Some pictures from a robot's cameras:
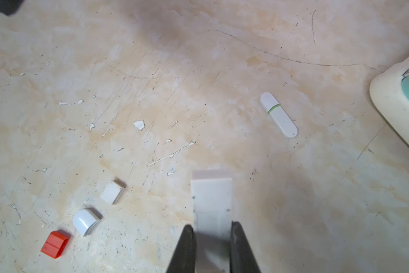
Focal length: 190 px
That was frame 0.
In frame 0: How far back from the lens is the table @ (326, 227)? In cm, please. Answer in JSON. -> {"result_cm": 19.4}
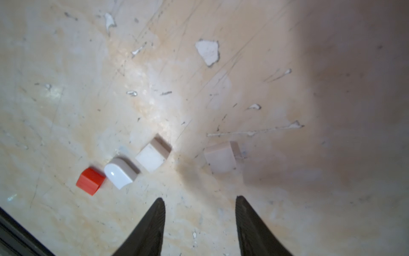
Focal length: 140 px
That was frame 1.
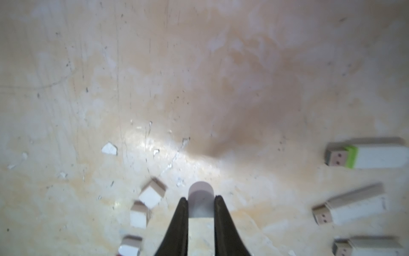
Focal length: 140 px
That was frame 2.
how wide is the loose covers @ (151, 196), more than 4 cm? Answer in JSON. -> {"result": false}
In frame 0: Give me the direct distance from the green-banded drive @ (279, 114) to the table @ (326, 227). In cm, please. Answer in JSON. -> {"result_cm": 12.0}
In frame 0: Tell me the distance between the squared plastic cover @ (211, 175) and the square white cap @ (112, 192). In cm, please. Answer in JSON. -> {"result_cm": 15.2}
